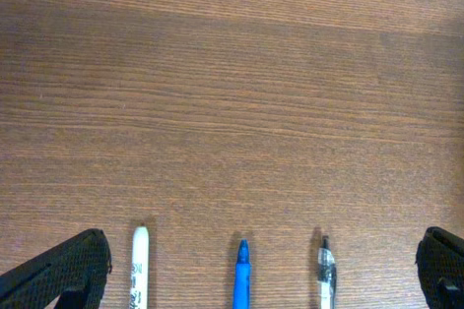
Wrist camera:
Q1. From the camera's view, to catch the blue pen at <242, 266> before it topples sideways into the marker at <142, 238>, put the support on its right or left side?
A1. left

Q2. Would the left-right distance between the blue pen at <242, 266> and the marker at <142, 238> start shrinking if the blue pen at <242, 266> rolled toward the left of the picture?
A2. yes

